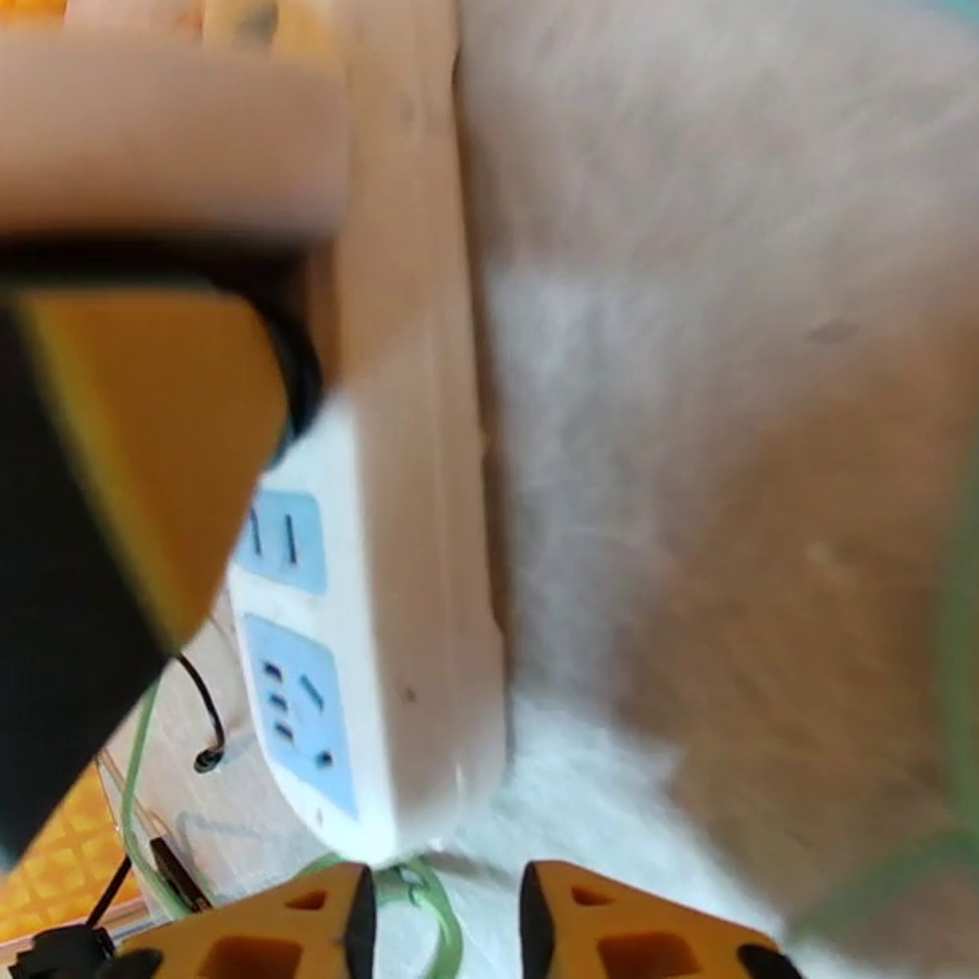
Input: Along the approach vector, what's the offset from the TCP to the socket? No need to be exact.
Output: Estimated 1 inch.
Input: how far should the hand go to the side and up or down to be in front of the socket
No need to be exact.
Output: Move the gripper 0 inches to the left and 1 inch up.
Input: up or down in the cam view to aim at the plug
Output: Needs to go up.
Input: Which way should I jog the tool to line it up with the plug, left or right?
Output: Should be left.
